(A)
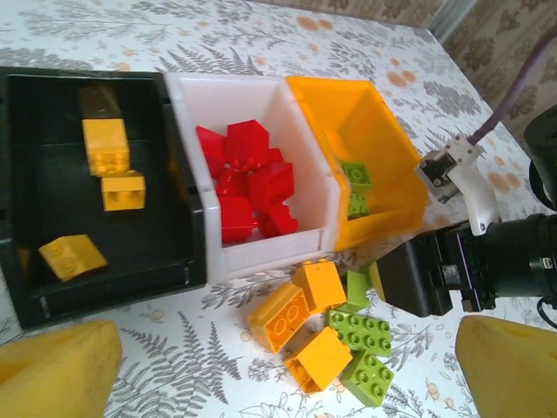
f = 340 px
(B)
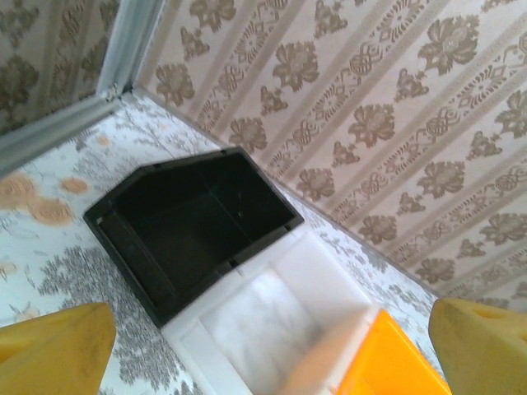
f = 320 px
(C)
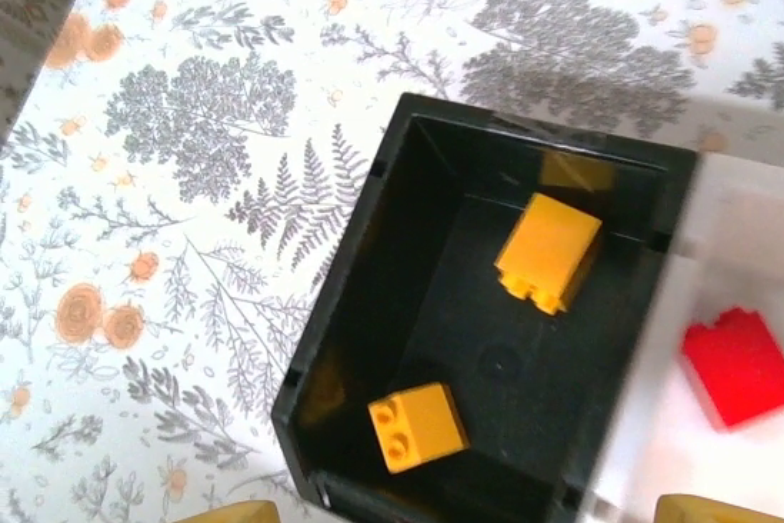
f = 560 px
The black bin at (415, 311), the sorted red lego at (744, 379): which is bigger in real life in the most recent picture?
black bin
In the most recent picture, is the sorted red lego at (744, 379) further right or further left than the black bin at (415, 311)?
right
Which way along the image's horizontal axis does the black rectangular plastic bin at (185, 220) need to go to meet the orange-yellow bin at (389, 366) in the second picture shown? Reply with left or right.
right
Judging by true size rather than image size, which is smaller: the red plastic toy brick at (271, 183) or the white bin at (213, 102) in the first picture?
red plastic toy brick
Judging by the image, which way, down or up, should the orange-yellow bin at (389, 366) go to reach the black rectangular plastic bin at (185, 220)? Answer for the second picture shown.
up
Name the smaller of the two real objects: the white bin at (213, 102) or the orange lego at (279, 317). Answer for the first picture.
orange lego
